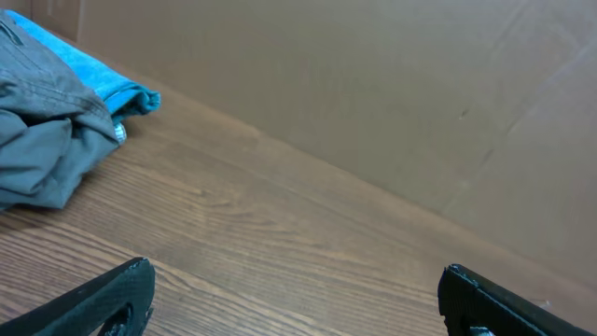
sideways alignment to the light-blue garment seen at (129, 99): 199 mm left
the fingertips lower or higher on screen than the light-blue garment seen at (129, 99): lower
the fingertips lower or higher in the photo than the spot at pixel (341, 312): higher
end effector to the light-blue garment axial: 278 mm
